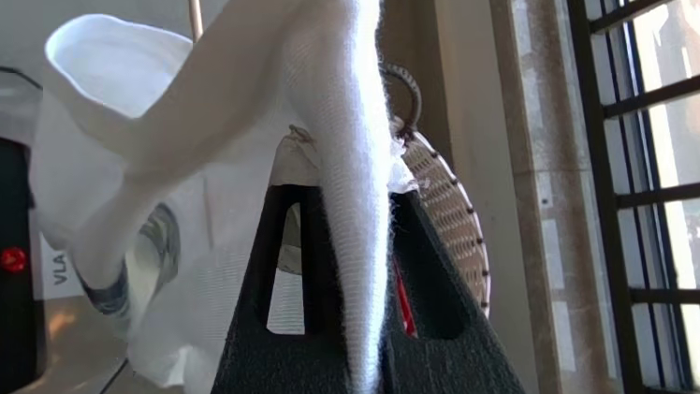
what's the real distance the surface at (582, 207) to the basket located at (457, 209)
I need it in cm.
Close to 25.6 centimetres.
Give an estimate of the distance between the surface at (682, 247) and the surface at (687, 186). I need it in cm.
Around 11.0 centimetres, point to point.
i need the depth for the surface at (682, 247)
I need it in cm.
I'd say 87.3 centimetres.
